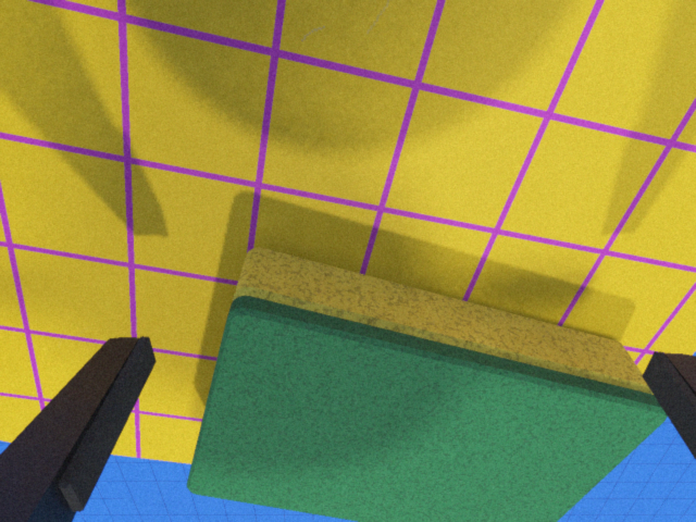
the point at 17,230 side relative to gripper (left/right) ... left
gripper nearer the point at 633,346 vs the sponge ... the sponge
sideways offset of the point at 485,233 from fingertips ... 22 mm to the right
